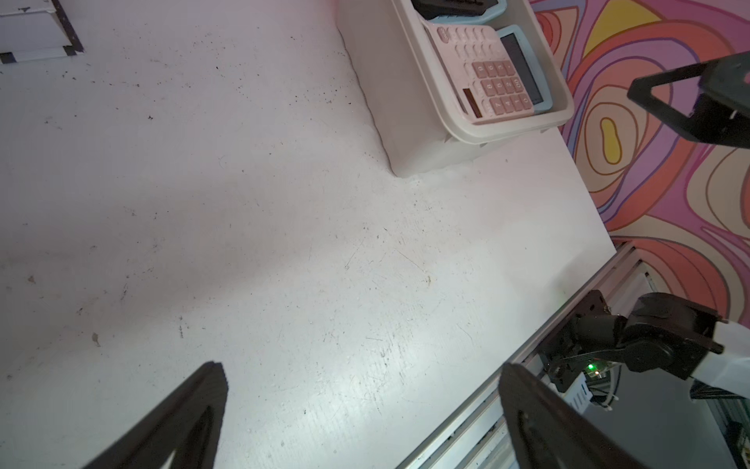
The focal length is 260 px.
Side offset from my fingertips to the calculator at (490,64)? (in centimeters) The sideways correction needed to align the end effector with the calculator at (490,64) is 12.8 centimeters right.
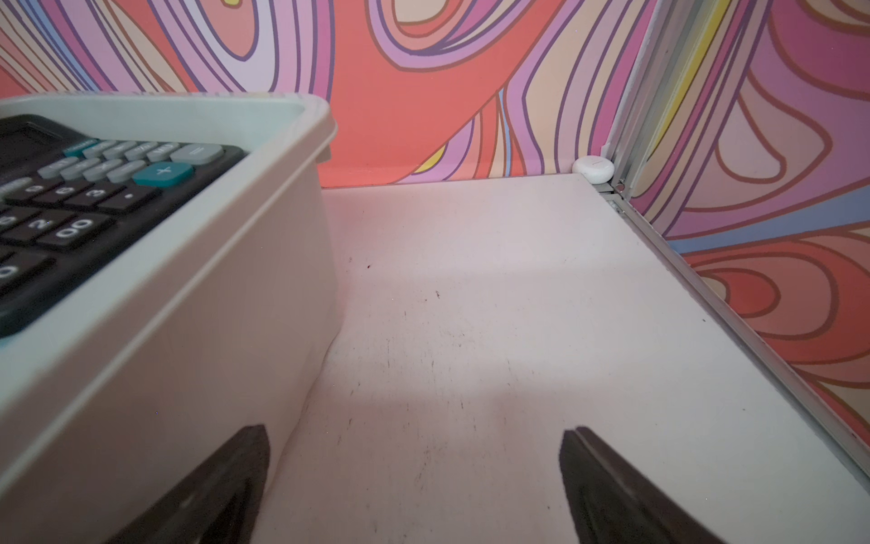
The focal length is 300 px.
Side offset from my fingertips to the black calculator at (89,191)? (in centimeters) The sideways correction needed to align the end effector with the black calculator at (89,191) is 14.2 centimeters left.
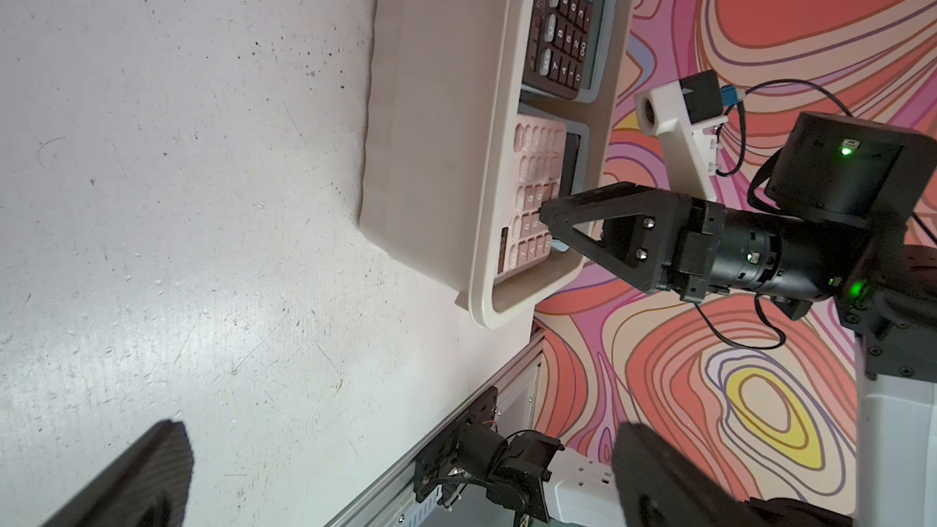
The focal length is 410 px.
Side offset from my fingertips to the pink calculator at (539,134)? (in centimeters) The sideways correction needed to align the end effector with the pink calculator at (539,134) is 8.9 centimeters right.
